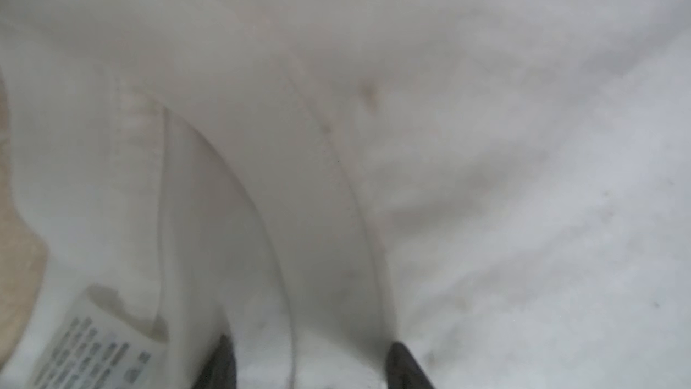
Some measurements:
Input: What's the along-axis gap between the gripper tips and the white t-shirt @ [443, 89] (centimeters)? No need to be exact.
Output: about 2 centimeters
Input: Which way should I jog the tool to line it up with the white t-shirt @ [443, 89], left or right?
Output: right
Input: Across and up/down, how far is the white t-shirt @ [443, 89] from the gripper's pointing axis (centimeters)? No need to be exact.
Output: right 3 centimeters; up 6 centimeters
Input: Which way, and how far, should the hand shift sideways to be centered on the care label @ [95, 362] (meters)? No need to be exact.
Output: left 0.05 meters
